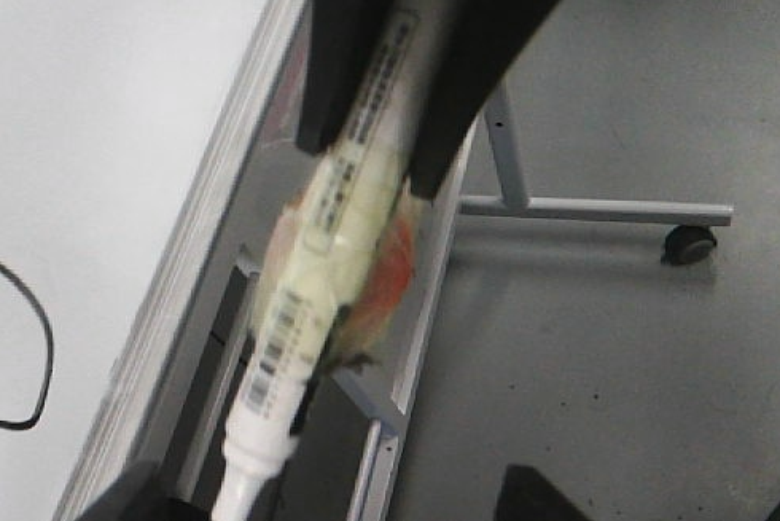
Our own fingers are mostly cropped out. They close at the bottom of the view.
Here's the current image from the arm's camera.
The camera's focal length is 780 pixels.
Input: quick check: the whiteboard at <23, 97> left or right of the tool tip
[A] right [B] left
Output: [B] left
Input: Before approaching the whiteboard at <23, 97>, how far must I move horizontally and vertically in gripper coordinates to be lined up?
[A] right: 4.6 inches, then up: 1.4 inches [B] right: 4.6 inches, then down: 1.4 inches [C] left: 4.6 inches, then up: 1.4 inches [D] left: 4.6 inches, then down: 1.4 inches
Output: [C] left: 4.6 inches, then up: 1.4 inches
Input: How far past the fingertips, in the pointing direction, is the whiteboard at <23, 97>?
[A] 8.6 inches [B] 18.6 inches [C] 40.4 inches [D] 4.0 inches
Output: [A] 8.6 inches
